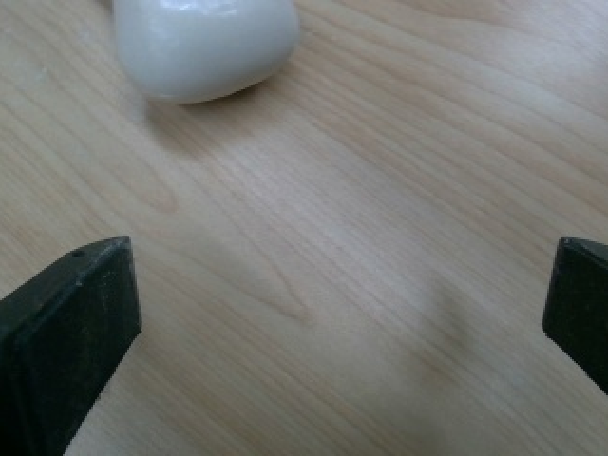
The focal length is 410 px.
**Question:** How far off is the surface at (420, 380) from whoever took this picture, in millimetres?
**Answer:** 109 mm

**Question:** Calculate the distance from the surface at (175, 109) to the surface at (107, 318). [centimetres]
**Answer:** 7.4 cm

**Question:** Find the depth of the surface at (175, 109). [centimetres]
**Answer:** 12.7 cm

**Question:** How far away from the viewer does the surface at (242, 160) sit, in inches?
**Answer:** 4.9 in

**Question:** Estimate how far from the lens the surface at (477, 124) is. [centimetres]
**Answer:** 13.3 cm

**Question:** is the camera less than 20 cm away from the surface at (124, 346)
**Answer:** yep

